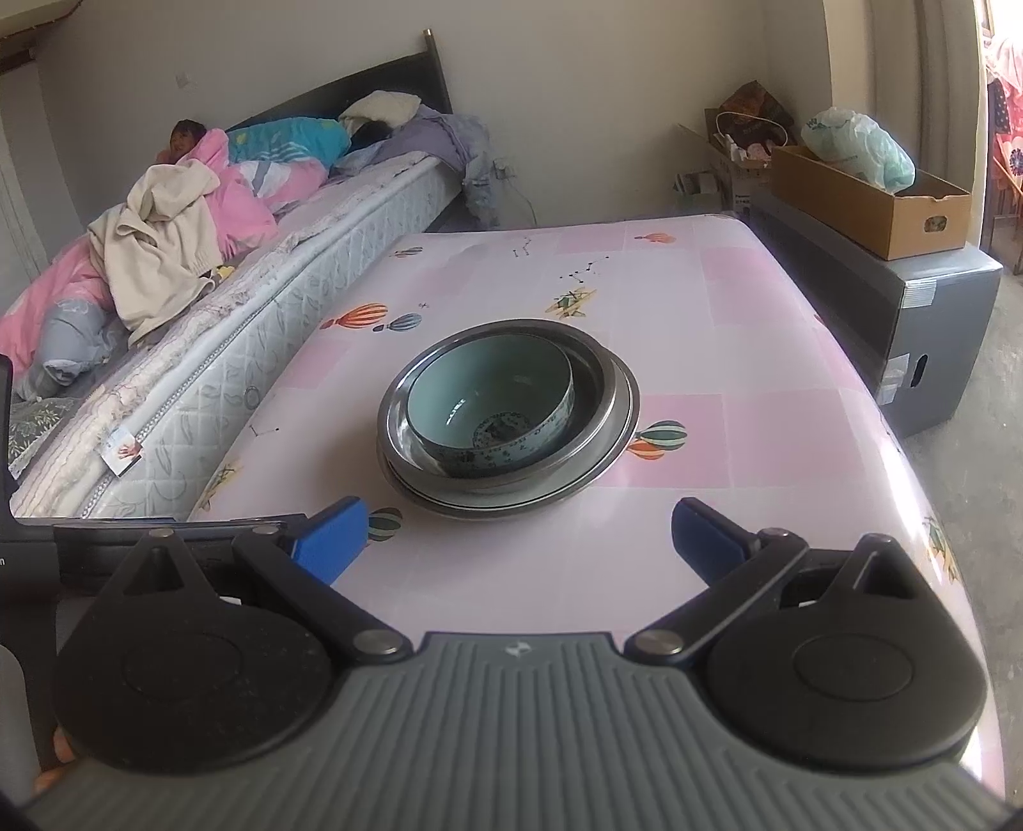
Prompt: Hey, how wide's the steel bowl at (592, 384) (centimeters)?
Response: It's about 17.4 cm across.

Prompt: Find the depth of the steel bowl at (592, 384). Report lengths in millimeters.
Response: That's 323 mm.

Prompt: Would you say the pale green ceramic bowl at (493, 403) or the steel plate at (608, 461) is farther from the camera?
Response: The pale green ceramic bowl is farther.

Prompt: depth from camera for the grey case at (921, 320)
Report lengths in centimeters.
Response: 61.0 cm from the camera.

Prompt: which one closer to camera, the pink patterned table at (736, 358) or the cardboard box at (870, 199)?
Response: The pink patterned table is closest.

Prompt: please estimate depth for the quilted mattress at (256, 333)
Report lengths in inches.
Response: It's roughly 31.7 in from the lens.

